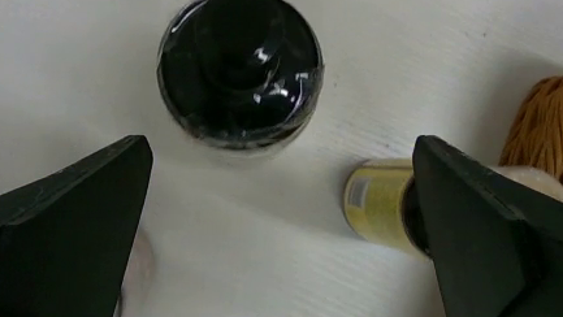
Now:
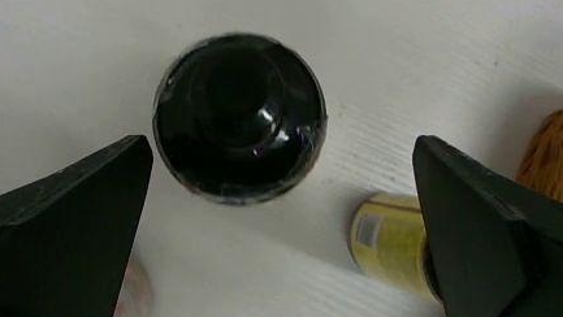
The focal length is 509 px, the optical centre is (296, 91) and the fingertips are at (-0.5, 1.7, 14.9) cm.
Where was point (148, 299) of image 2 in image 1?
[150, 261]
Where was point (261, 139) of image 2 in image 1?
[263, 82]
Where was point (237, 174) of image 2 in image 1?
[240, 115]
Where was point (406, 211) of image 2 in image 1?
[392, 169]
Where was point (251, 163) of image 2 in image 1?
[252, 108]
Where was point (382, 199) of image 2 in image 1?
[374, 163]
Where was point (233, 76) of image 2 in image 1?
[237, 16]
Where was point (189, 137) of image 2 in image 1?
[193, 82]
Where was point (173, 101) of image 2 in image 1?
[177, 49]
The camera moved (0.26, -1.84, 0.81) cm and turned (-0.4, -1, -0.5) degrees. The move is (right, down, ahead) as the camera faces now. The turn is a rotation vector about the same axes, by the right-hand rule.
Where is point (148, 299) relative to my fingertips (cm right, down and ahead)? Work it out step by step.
Match in image 1: (150, 261)
Lens distortion: small
Without the rotation = (150, 261) rotated by (0.4, 1, 0.5) degrees = (158, 255)
Parallax in y = 255 − 299 = -44 px
Pixels from centre = 255 − 91 = 164 px
Depth = (focal length × move down − pixels from centre × move ahead) / parallax = (509 × (-1.84) − 164 × 0.81) / (-44) = (-936.56 − 132.84) / (-44) = -1069.4 / (-44) = 24.3 cm
Right of the camera = (x − centre x) × depth / focal length = (148 − 296) × 24.3 / 509 = -7.1 cm
Down from the camera = (y − centre y) × depth / focal length = (299 − 91) × 24.3 / 509 = 9.9 cm
From the fingertips = (right, down, depth) − fingertips = (-7.1, 9.9, 24.3) − (-0.5, 1.7, 14.9) = (-6.6, 8.2, 9.4) cm
Would the fingertips close on that exact spot? no
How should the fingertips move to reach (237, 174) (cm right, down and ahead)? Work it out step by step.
Match in image 1: (240, 115)
Lens distortion: small
Without the rotation = (240, 115) rotated by (0.4, 1, 0.5) degrees = (249, 111)
Parallax in y = 111 − 174 = -63 px
Pixels from centre = 111 − 91 = 20 px
Depth = (focal length × move down − pixels from centre × move ahead) / parallax = (509 × (-1.84) − 20 × 0.81) / (-63) = (-936.56 − 16.2) / (-63) = -952.76 / (-63) = 15.1 cm
Right of the camera = (x − centre x) × depth / focal length = (237 − 296) × 15.1 / 509 = -1.8 cm
Down from the camera = (y − centre y) × depth / focal length = (174 − 91) × 15.1 / 509 = 2.5 cm
From the fingertips = (right, down, depth) − fingertips = (-1.8, 2.5, 15.1) − (-0.5, 1.7, 14.9) = (-1.3, 0.8, 0.2) cm
Would the fingertips close on that exact spot? yes
